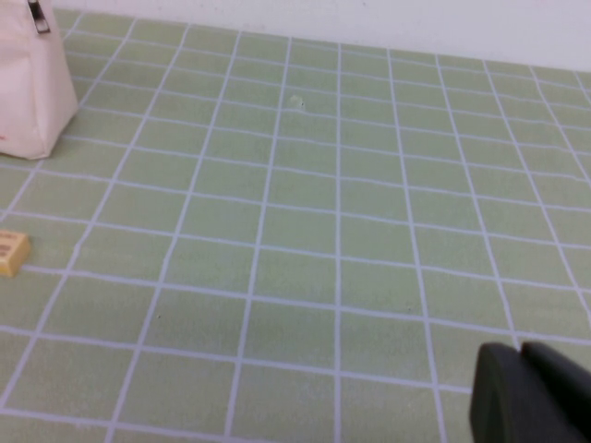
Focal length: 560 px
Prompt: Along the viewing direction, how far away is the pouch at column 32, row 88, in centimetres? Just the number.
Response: 30.4

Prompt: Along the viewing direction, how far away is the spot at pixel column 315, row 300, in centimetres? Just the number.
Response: 28.1

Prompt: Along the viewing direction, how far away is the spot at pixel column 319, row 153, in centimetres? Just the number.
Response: 37.1

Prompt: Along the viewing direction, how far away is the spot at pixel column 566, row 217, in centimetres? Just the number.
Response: 36.1

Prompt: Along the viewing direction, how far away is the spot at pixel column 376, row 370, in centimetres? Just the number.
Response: 25.8

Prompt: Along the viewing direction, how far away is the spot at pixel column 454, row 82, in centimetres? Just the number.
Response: 46.8

